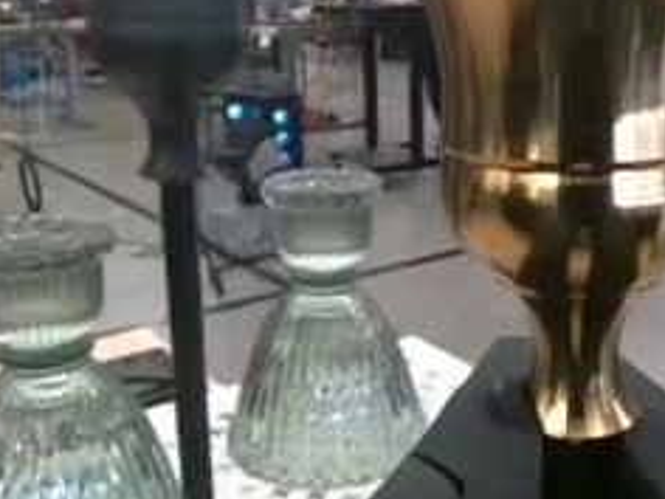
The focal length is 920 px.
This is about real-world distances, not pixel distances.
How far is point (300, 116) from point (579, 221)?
4.75 metres

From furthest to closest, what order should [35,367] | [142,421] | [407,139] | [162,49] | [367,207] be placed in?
[407,139] → [367,207] → [142,421] → [35,367] → [162,49]

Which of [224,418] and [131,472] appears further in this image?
[224,418]

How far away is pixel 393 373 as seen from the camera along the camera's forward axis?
311 millimetres

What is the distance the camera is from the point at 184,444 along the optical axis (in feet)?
0.57

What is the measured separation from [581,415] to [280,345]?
0.756 ft

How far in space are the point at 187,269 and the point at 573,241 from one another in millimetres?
96

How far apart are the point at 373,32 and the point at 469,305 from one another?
2.23 metres

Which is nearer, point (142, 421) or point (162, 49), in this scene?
point (162, 49)

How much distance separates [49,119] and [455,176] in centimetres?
556.9

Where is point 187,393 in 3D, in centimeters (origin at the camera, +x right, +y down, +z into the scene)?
(-2.5, 2.5, 16.8)

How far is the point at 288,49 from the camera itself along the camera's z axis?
5279 mm

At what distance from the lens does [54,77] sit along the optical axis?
5.30 m

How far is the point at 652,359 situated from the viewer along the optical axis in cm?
276.3

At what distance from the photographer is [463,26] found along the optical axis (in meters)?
0.08

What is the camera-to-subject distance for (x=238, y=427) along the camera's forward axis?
0.32 meters

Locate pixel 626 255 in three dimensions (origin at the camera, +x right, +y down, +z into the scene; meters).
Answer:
(0.026, 0.000, 0.077)

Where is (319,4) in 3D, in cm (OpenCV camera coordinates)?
(-5.3, -134.8, 507.2)

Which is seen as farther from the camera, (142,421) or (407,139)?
(407,139)

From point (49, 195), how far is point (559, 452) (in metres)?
4.60

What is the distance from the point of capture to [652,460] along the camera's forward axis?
7.1 centimetres

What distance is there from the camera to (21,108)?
5.25 metres

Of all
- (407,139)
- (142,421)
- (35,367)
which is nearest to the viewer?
(35,367)
